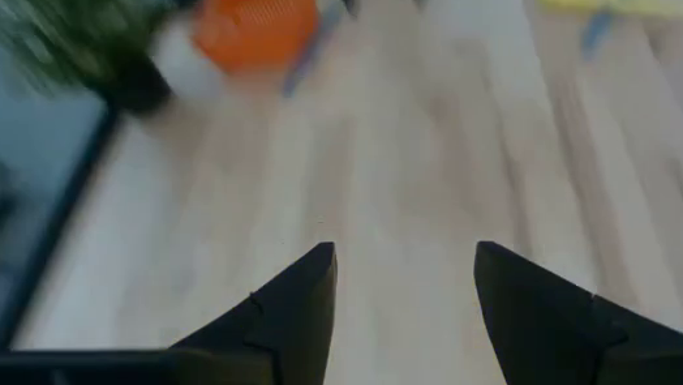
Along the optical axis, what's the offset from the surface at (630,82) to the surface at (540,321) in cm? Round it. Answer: Estimated -28 cm.
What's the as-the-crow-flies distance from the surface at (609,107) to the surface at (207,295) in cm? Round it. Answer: About 39 cm.
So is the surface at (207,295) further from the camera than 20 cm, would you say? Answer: Yes
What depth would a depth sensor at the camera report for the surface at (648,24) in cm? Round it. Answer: I'd say 37 cm.
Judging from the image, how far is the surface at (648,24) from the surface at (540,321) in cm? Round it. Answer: roughly 43 cm
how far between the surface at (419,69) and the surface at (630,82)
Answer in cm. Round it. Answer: Somewhere around 20 cm.
